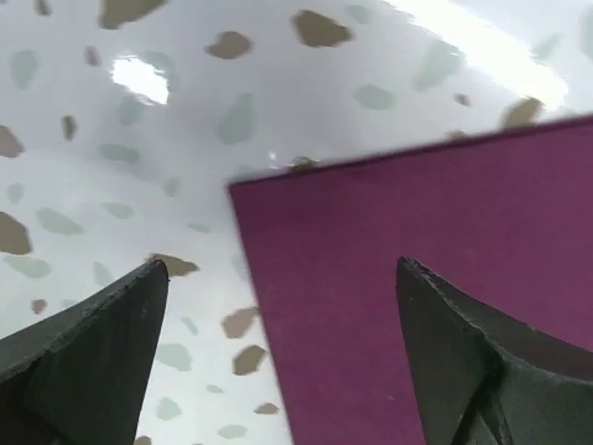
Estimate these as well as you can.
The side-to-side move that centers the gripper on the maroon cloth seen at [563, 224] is 111 millimeters to the right.
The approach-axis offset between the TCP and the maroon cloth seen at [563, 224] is 36 millimeters.
